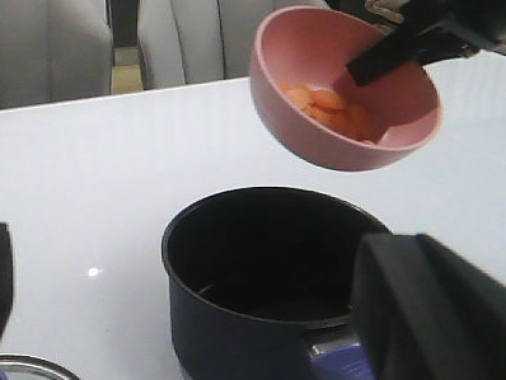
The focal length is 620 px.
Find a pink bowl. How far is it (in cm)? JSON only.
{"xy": [305, 43], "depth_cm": 46.3}
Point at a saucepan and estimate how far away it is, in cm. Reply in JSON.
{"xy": [257, 258], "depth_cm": 54.0}
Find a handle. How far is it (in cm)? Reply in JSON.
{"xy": [342, 367], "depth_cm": 34.2}
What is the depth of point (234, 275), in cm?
53.8
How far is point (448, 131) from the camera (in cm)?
84.3
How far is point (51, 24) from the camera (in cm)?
136.6
